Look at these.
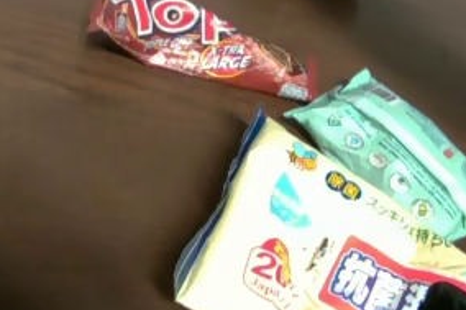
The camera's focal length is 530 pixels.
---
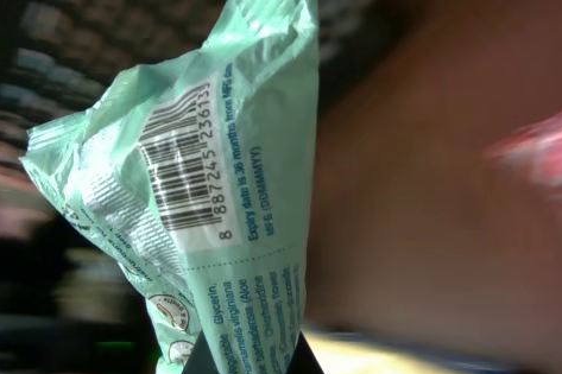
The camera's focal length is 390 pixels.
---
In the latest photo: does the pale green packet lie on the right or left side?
Left.
